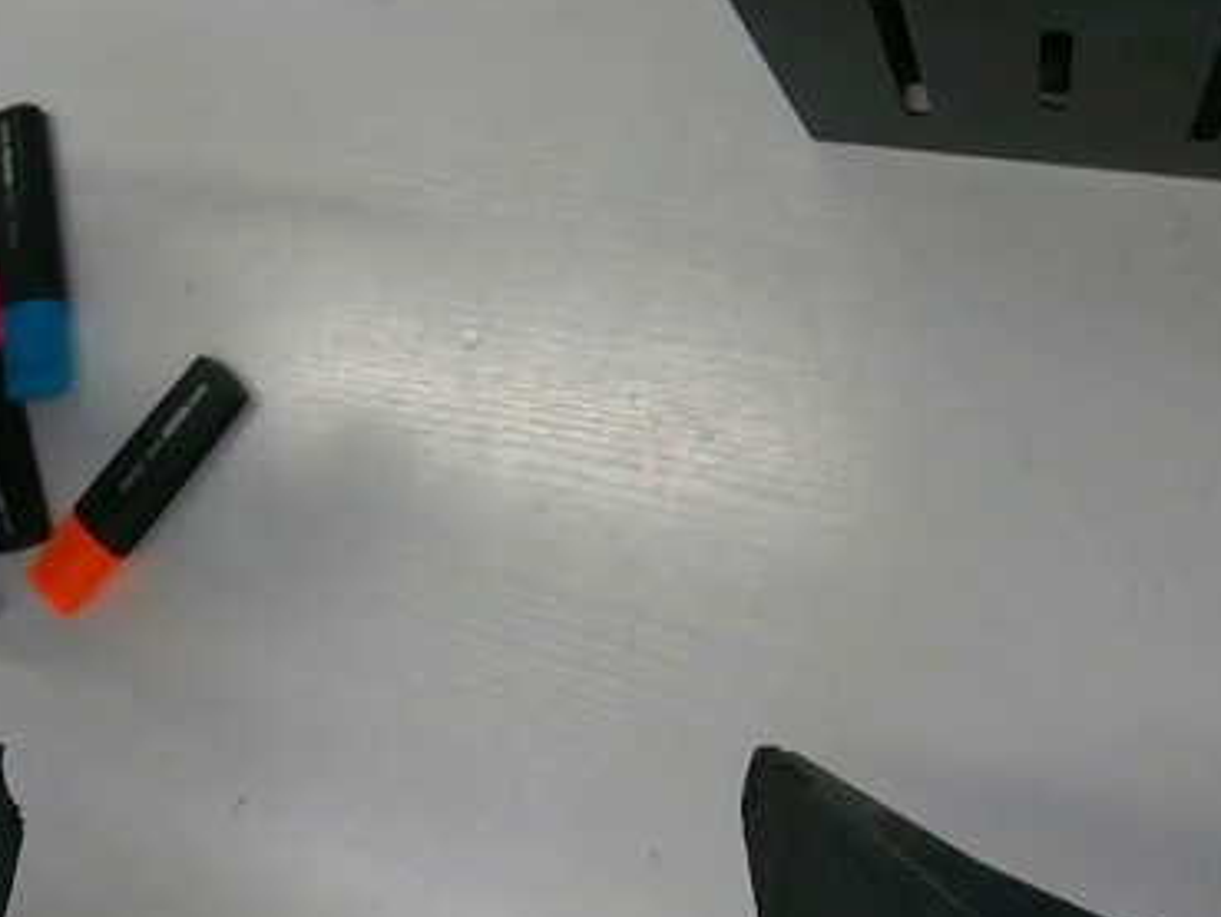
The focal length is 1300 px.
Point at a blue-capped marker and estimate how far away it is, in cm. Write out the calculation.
Location: (18, 137)
Opposite edges: (13, 107), (45, 400)
Size in pixels = √((45 − 13)² + (400 − 107)²) = 295 px
Physical size ≈ 10.6 cm
Depth = focal length × physical size / size in pixels = 1300 × 10.6 / 295 = 46.7 cm
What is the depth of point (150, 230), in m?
0.454
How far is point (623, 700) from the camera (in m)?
0.388
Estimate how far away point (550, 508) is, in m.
0.395
